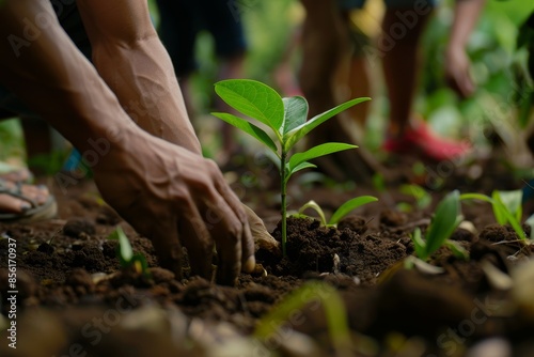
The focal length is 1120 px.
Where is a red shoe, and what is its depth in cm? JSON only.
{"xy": [426, 144], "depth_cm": 321.7}
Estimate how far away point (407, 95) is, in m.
3.324
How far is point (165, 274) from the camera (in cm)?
136.7
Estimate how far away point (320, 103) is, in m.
2.620
